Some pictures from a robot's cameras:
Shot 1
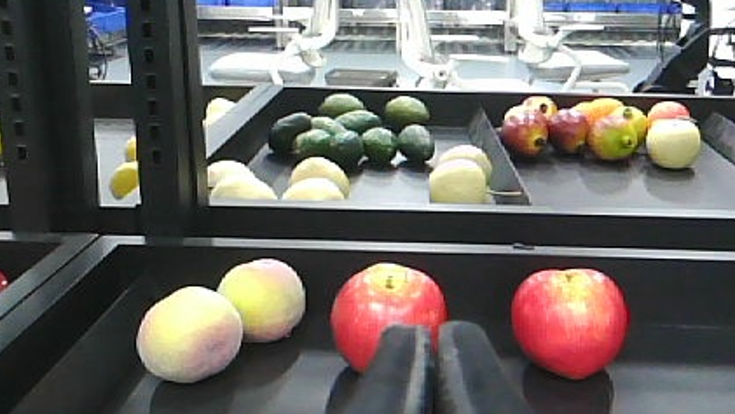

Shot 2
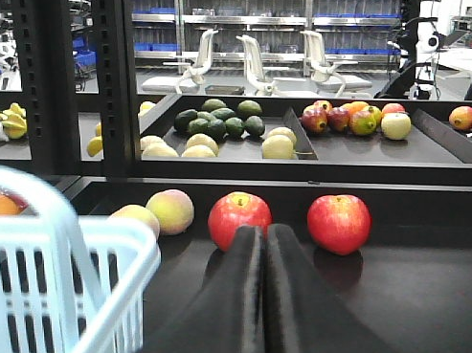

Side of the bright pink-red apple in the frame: right.
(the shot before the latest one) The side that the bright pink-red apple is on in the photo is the right.
